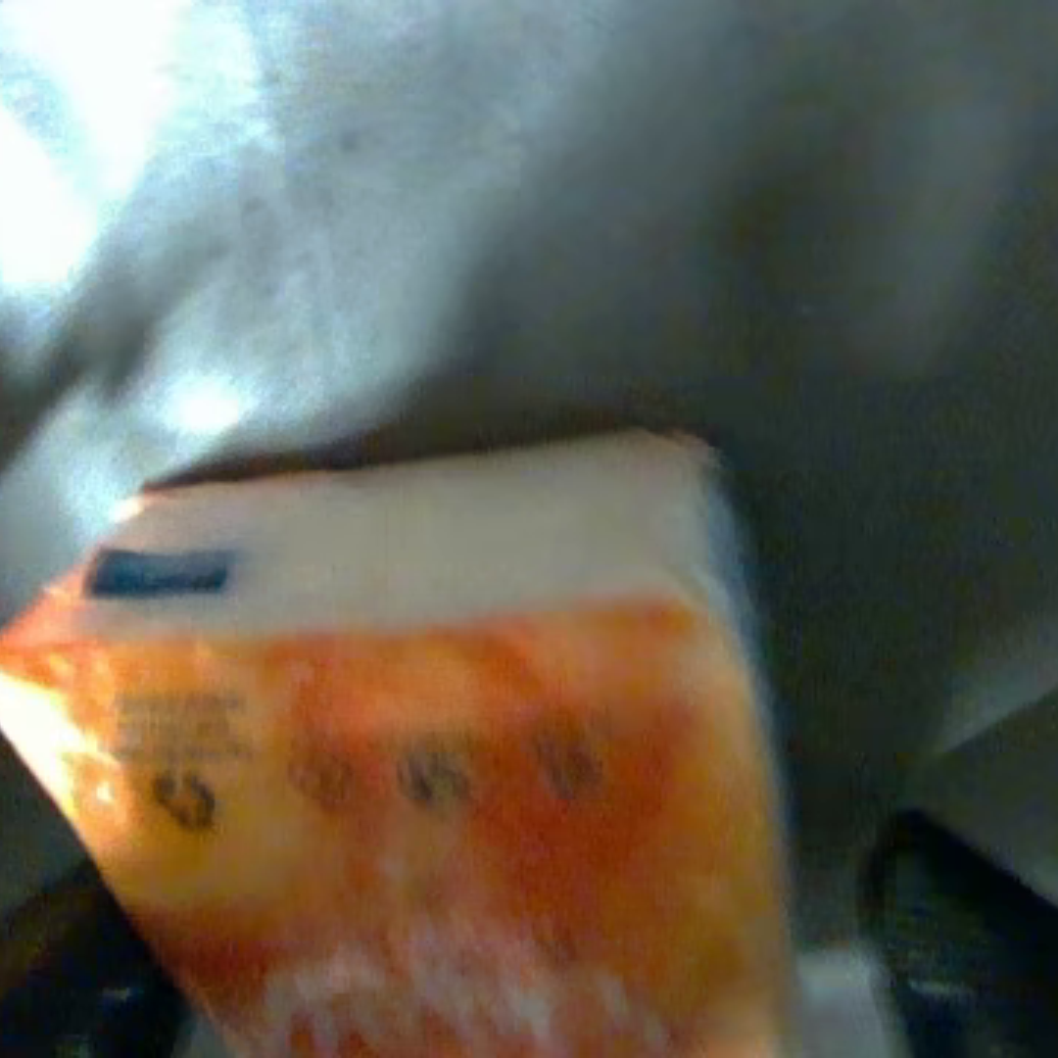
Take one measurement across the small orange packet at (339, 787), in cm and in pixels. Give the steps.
Actual size ≈ 5.0 cm
Edge pixels: (73, 819), (764, 737)
Size in pixels = √((764 - 73)² + (819 - 737)²) = 696 px
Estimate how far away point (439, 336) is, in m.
0.08
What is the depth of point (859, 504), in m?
0.08
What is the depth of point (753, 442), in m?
0.08
